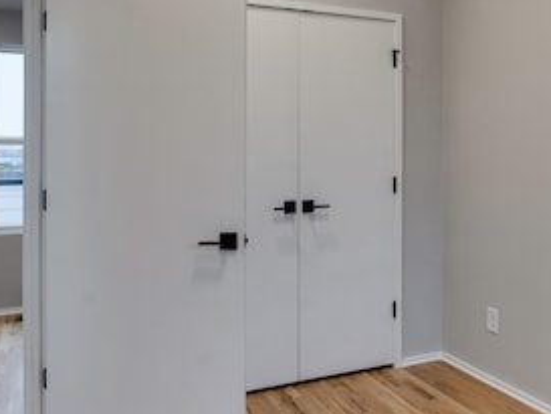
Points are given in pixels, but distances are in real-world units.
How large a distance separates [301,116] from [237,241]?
3.32ft

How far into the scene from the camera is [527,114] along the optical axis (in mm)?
2684

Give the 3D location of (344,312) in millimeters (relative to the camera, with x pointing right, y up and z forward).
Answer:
(420, -601, 3279)

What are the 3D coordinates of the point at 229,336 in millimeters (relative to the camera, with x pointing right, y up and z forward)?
(-175, -526, 2409)

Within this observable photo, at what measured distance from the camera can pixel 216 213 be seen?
93.1 inches

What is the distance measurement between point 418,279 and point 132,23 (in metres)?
2.22

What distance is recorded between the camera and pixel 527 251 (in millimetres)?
2752

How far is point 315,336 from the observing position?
3.24 m

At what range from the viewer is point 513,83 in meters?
2.76

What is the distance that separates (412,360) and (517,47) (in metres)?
1.96

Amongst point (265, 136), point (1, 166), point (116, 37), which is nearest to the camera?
point (116, 37)

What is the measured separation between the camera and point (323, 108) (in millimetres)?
3102

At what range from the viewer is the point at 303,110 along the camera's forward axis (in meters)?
3.07

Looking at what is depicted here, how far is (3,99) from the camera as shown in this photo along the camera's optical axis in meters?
4.89

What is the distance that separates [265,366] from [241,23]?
6.13 feet

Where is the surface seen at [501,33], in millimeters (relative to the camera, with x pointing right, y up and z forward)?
(1243, 951, 2815)

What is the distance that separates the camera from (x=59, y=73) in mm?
2343

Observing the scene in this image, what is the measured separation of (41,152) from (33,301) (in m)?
0.63

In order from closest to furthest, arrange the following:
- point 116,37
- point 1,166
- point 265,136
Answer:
point 116,37
point 265,136
point 1,166

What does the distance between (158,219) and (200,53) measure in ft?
2.31

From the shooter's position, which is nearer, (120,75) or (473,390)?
(120,75)

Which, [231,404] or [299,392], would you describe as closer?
[231,404]
